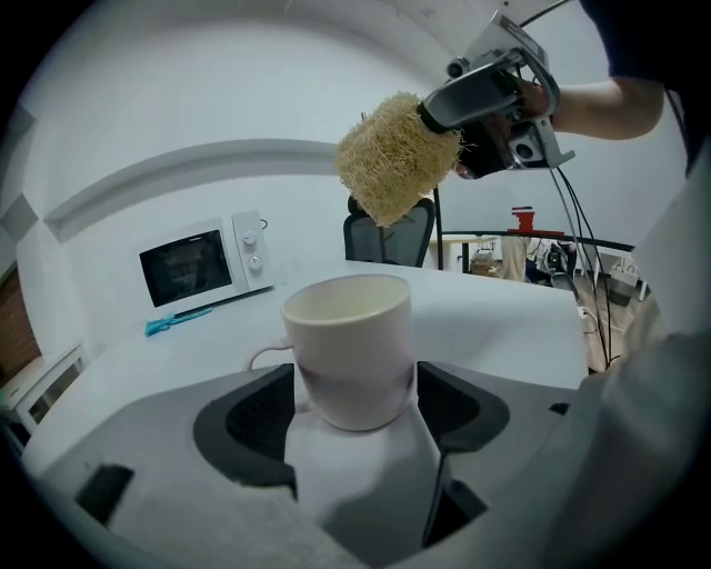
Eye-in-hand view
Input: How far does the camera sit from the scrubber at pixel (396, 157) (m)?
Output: approx. 0.082 meters
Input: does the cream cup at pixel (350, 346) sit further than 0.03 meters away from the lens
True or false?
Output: true
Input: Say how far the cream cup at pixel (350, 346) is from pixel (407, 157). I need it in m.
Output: approx. 0.105 meters
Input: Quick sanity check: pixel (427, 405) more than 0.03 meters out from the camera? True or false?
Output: true
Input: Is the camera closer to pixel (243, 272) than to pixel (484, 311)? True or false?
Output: false
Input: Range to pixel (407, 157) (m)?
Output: approx. 0.081 meters
